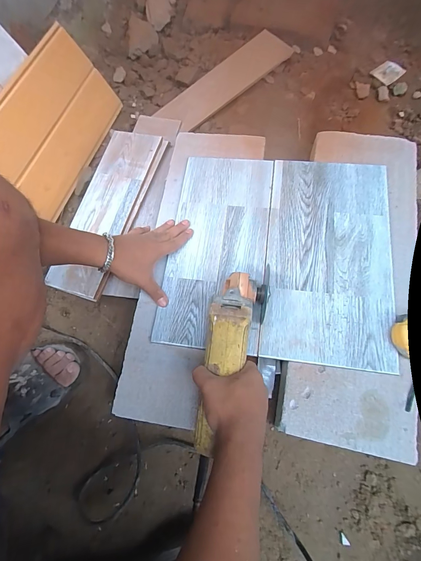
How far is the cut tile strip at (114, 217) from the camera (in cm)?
66.4
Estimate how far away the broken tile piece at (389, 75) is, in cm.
78.7
